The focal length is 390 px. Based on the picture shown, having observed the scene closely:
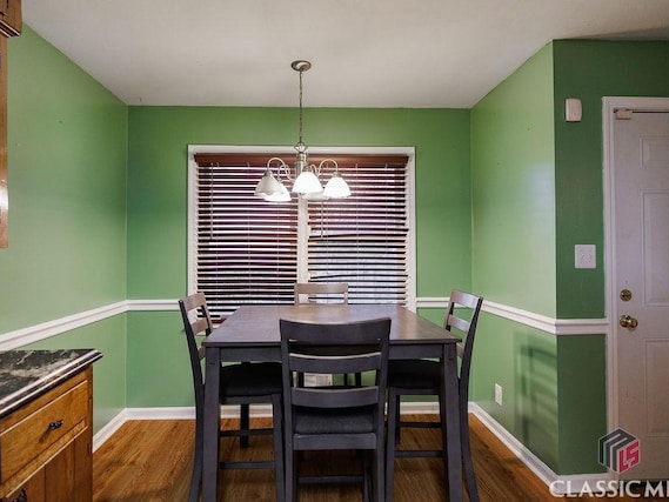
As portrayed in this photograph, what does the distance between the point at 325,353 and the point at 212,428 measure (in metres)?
0.60

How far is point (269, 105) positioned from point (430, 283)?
1932mm

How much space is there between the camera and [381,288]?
3197 mm

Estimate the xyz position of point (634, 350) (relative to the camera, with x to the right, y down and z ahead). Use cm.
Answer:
(164, 55, 220)

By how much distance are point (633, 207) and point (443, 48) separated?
4.51ft

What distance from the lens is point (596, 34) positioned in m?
2.17

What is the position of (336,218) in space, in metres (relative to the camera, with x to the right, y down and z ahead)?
(0.01, -0.27, 3.18)

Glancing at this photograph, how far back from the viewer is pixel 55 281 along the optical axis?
84.7 inches

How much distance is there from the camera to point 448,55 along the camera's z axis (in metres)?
2.37

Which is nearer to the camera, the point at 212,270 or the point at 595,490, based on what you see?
the point at 595,490

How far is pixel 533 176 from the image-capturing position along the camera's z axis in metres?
2.38

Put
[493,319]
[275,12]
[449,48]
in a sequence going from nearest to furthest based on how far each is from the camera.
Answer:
[275,12]
[449,48]
[493,319]

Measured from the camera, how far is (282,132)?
3.11 meters

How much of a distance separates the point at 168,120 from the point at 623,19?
2950 mm

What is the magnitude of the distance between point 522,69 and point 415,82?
664mm

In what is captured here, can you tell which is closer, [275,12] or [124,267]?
[275,12]

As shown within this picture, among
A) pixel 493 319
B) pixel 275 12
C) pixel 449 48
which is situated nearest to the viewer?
pixel 275 12

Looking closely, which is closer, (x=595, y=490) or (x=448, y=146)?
(x=595, y=490)

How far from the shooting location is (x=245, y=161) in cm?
306

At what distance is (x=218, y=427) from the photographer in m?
1.72

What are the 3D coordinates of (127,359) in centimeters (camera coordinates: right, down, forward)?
(-161, 84, 296)

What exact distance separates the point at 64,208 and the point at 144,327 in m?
1.13

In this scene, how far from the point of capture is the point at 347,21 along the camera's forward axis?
1988 mm
